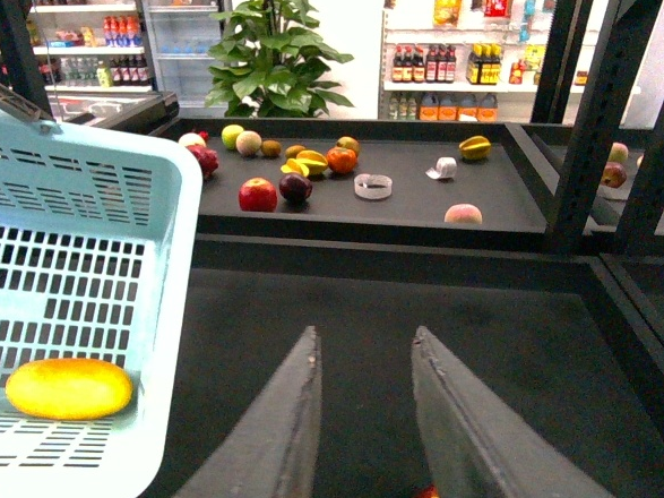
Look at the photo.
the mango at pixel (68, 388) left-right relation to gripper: left
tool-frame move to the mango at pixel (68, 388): left by 25.0 cm, then down by 27.2 cm, then forward by 22.1 cm
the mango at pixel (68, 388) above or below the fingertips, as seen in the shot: below
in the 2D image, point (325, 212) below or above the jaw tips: above
